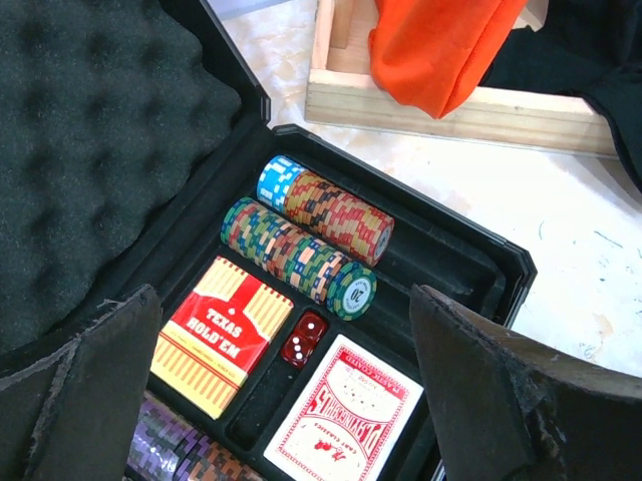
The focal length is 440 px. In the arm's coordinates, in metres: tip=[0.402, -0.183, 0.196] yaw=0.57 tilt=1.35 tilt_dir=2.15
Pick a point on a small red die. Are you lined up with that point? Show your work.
Small red die: pixel (296, 351)
Going straight down, the gripper lands at: (286, 381)
Gap right in the picture ≈ 0.006 m
Gap up in the picture ≈ 0.017 m
Picture right, in the arm's axes = (cos(yaw), sin(yaw)) = (cos(0.57), sin(0.57)) = (0.842, 0.540)
Picture up, in the arm's axes = (-sin(yaw), cos(yaw)) = (-0.540, 0.842)
Move = gap right · picture right + gap up · picture up = 0.006 · (0.842, 0.540) + 0.017 · (-0.540, 0.842) = (-0.004, 0.018) m
New position = tip + move = (0.402, -0.183) + (-0.004, 0.018) = (0.398, -0.165) m
Length of the move = √((-0.004)² + 0.018²) = 0.018 m
Lined up (within 0.02 m)? 0.018 < 0.02, so yes
